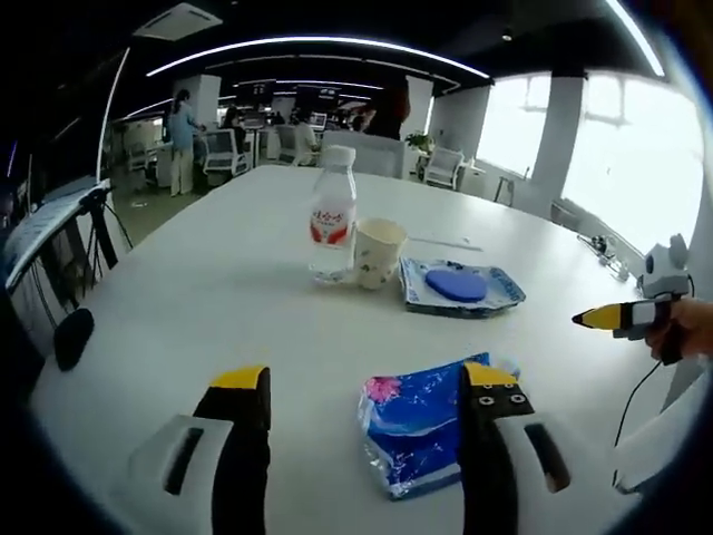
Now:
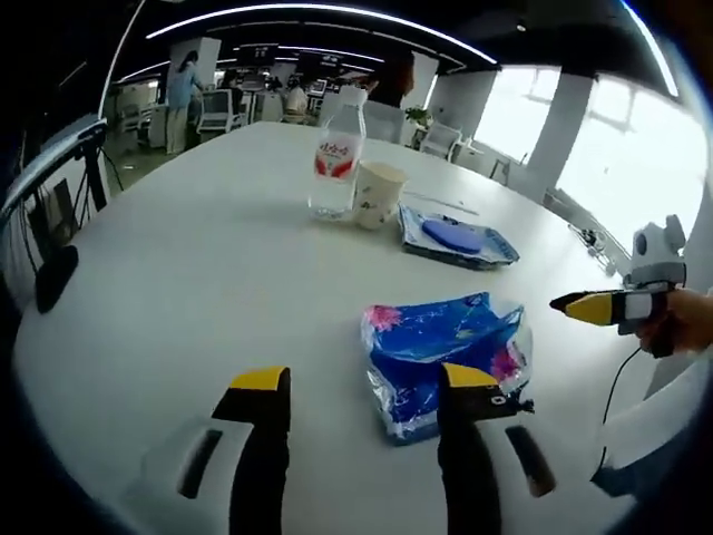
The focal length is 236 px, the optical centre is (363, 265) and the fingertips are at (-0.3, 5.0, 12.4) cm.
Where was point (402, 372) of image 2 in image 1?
[399, 442]
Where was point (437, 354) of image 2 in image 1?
[430, 426]
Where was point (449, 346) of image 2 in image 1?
[443, 418]
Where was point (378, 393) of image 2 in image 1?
[375, 464]
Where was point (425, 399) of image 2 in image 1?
[420, 462]
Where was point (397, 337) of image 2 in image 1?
[395, 409]
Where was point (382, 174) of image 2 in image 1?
[379, 237]
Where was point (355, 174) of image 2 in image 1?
[352, 237]
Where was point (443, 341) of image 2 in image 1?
[440, 411]
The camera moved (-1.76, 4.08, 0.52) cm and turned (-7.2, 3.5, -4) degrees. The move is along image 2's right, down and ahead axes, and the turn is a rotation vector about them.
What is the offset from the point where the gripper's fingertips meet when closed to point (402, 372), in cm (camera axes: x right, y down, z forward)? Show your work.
Match in image 1: (399, 442)
Lens distortion: noticeable, but triangulation still works here
Without the rotation = (399, 442) rotated by (7.2, -3.5, 4) degrees = (372, 400)
Parallax in x = 372 − 402 = -30 px
Pixels from centre = 372 − 363 = 9 px
Depth = (focal length × move right − pixels from centre × move ahead) / parallax = (236 × (-1.76) − 9 × 0.52) / (-30) = (-415.36 − 4.68) / (-30) = -420.04 / (-30) = 14.0 cm
Right of the camera ≈ 2.5 cm
Down from the camera ≈ 7.0 cm
Offset = (right, down, depth) − fingertips = (2.5, 7.0, 14.0) − (-0.3, 5.0, 12.4) = (2.8, 2.0, 1.6) cm
If I closed now, would that point be between the fingertips? no
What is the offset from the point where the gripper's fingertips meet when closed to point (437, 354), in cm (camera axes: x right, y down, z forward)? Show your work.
Match in image 1: (430, 426)
Lens distortion: too large to triangulate
Depth by eye ≈ 14.4 cm
Right of the camera ≈ 4.9 cm
Down from the camera ≈ 6.0 cm
Offset = (right, down, depth) − fingertips = (4.9, 6.0, 14.4) − (-0.3, 5.0, 12.4) = (5.2, 1.0, 2.0) cm
If I closed now, would that point be between the fingertips? no
